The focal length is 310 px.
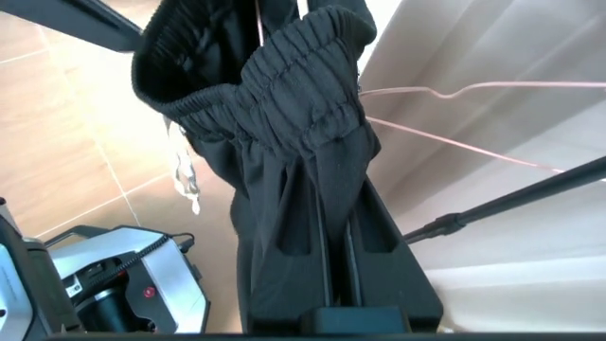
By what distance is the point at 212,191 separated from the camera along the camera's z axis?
124.4 centimetres

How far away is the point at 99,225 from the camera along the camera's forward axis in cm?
113.1

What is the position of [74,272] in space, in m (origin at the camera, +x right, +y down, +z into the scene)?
(-0.654, 0.296, 0.871)

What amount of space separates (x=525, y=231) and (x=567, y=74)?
0.35 metres

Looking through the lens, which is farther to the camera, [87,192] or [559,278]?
[87,192]

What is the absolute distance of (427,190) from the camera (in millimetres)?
917

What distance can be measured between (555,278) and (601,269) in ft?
0.33

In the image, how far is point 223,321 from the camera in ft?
3.57

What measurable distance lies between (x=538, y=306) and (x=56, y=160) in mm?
1633

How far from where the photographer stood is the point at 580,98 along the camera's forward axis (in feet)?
1.57

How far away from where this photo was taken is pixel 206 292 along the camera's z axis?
3.661 feet

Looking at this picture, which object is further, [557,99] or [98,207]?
[98,207]

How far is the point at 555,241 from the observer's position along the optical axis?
614 mm

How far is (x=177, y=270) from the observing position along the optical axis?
3.048 feet

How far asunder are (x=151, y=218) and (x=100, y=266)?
0.970 ft

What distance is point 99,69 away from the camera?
1.33 meters

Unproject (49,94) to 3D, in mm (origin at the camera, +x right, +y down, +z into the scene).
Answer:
(-1048, -318, 1256)

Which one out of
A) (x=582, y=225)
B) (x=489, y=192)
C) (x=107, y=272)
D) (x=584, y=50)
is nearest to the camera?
(x=584, y=50)

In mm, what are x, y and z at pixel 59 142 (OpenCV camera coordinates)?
(-963, -111, 1202)

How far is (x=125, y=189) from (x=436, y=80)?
114.9 cm

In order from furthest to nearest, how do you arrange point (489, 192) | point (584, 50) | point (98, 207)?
1. point (98, 207)
2. point (489, 192)
3. point (584, 50)

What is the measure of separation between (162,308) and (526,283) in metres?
0.97

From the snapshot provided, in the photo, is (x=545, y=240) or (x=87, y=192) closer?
(x=545, y=240)
